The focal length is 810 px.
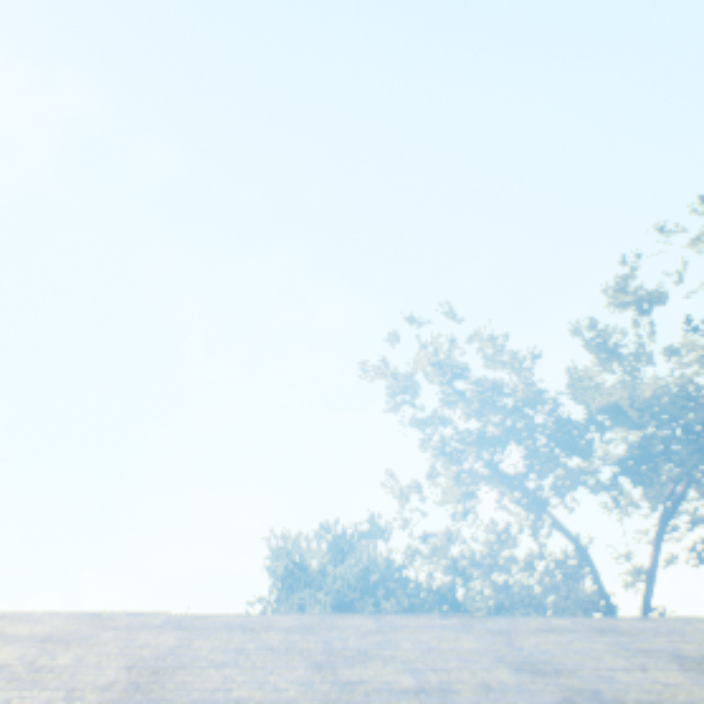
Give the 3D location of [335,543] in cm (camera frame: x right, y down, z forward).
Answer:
(-150, 1782, 7220)

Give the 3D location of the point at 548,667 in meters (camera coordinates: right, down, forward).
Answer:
(2.42, 3.96, 9.80)

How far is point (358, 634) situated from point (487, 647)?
193cm

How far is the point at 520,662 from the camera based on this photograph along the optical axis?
33.0 ft

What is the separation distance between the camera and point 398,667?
962 centimetres

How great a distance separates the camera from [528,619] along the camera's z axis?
44.1 feet

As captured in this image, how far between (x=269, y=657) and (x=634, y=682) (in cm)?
438

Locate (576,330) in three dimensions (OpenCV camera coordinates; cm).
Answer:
(794, -52, 2889)

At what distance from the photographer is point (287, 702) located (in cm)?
793

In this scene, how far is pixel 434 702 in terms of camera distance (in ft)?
26.4

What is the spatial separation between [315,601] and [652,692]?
226 ft

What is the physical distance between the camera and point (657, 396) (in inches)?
983

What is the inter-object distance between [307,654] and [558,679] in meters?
3.15

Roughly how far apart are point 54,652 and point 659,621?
9632 millimetres

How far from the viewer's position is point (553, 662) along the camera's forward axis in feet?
33.2

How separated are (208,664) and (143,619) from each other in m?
3.53

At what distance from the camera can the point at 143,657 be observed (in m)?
9.88

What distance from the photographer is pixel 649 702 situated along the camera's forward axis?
8243mm
